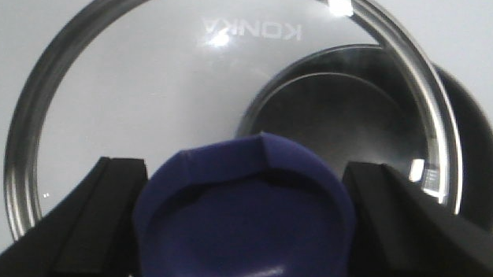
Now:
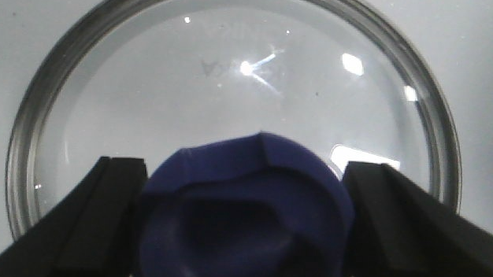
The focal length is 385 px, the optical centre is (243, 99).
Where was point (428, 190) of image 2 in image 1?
hidden
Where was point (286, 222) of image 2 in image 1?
moved
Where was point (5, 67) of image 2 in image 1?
out of view
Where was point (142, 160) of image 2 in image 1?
on the gripper
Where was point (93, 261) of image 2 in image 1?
on the gripper
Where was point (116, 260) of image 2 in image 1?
on the gripper
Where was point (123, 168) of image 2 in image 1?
on the gripper
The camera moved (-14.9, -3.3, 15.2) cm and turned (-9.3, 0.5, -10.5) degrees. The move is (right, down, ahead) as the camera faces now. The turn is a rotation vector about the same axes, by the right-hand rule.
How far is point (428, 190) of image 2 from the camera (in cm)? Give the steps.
In image 1: hidden, so can't triangulate
Depth ≈ 17.6 cm
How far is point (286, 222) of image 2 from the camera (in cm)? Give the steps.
In image 1: it moved, so can't triangulate
Depth ≈ 8.7 cm
